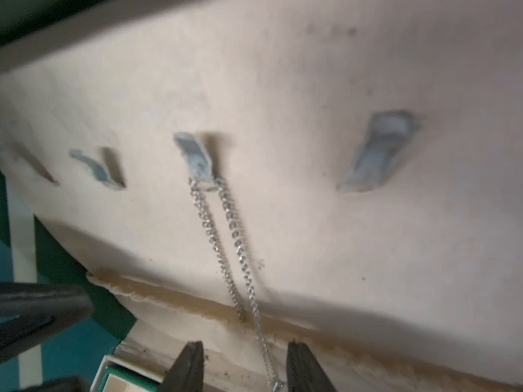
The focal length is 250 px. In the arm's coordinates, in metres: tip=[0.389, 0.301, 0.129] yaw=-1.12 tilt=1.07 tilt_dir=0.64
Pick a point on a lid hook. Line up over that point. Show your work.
Lid hook: at (195, 162)
Where the gripper would land: (266, 366)
Gap right in the image ≈ 0.003 m
Gap up in the image ≈ 0.044 m
Image right, in the arm's axes = (cos(yaw), sin(yaw)) = (cos(-1.12), sin(-1.12)) = (0.436, -0.900)
Image up, in the arm's axes = (-sin(yaw), cos(yaw)) = (0.900, 0.436)
Move = gap right × image right + gap up × image up = 0.003 × (0.436, -0.900) + 0.044 × (0.900, 0.436) = (0.041, 0.016) m
New position = tip + move = (0.389, 0.301) + (0.041, 0.016) = (0.430, 0.317) m
Distance to move = √(0.041² + 0.016²) = 0.044 m
Lined up to begin with (within 0.02 m)? 0.044 ≥ 0.02, so no
